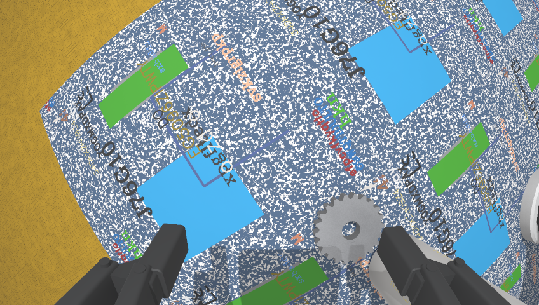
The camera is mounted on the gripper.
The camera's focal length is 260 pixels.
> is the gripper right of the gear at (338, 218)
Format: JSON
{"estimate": false}
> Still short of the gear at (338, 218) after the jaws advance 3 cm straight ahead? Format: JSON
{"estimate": true}
